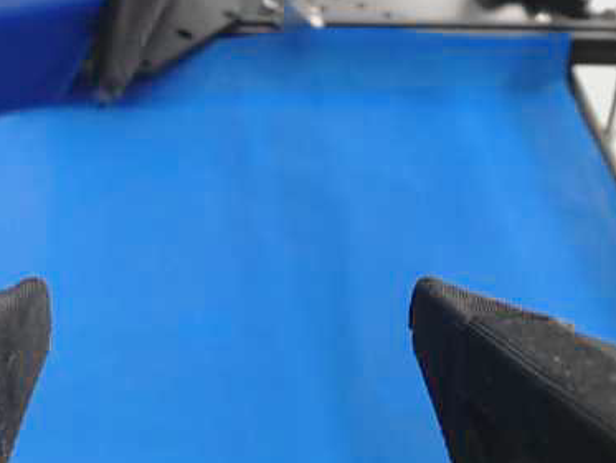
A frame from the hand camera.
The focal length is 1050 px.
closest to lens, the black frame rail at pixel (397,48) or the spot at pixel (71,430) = the spot at pixel (71,430)
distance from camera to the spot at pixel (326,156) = 24.2 inches
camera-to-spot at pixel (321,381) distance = 19.8 inches
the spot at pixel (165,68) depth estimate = 24.8 inches
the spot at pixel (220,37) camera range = 25.9 inches
